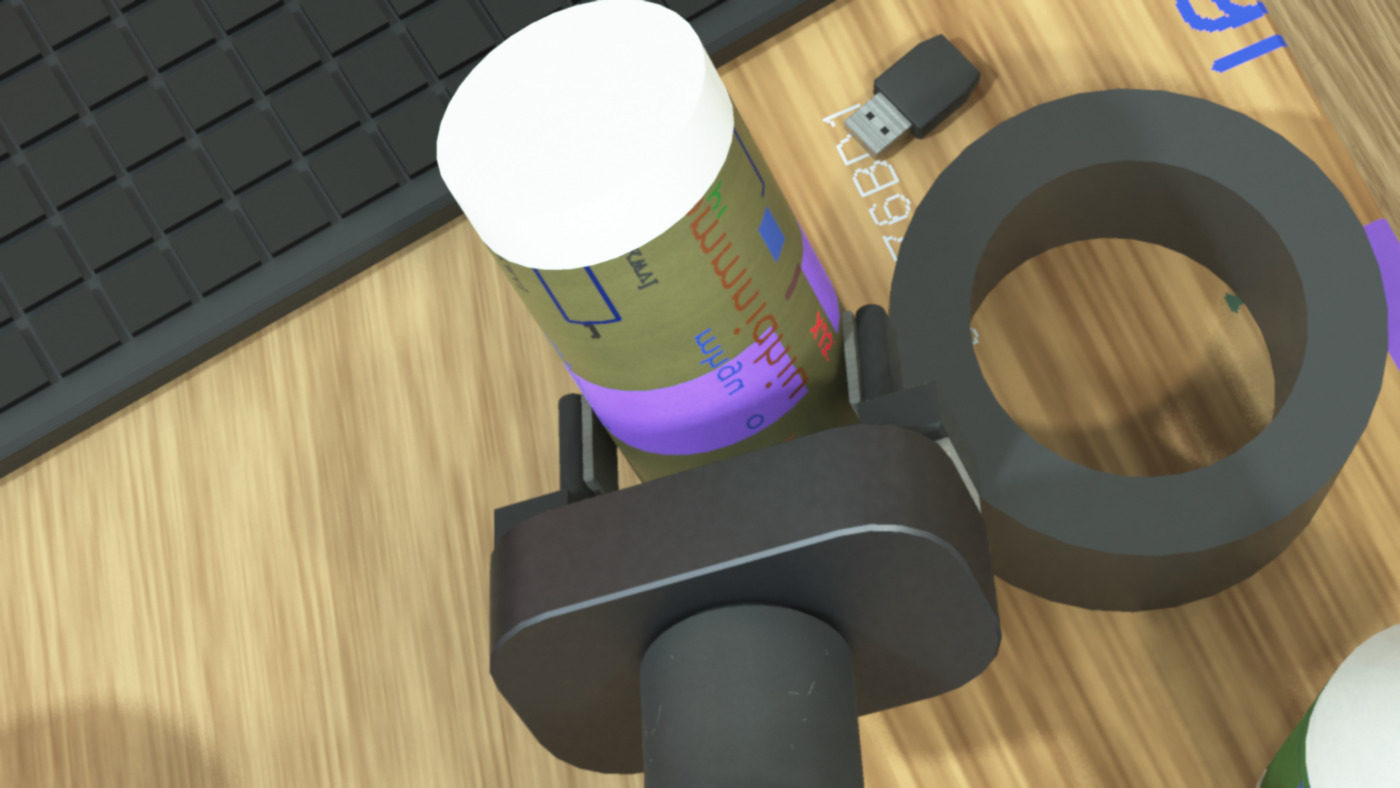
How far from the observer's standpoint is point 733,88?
0.780 meters

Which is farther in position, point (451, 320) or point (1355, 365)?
point (451, 320)

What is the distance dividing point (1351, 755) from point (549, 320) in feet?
0.585

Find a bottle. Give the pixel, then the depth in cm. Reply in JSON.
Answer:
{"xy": [647, 236], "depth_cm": 58.8}

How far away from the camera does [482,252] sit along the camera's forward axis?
766mm

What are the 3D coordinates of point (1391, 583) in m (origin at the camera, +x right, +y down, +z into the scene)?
(0.162, 0.044, 0.736)

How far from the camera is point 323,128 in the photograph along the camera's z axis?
75.9 centimetres

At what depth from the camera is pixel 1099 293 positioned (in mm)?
761

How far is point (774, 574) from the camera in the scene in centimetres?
58.8

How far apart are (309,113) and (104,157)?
51 millimetres

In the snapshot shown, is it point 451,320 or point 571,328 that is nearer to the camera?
point 571,328

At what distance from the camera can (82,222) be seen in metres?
0.752

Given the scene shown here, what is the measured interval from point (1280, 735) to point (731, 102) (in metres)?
0.222

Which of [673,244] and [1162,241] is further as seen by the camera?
[1162,241]

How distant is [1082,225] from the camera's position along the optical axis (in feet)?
2.480

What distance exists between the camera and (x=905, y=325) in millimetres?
708

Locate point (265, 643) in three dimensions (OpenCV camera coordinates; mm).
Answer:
(-102, 58, 735)

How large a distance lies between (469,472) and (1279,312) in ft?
0.638
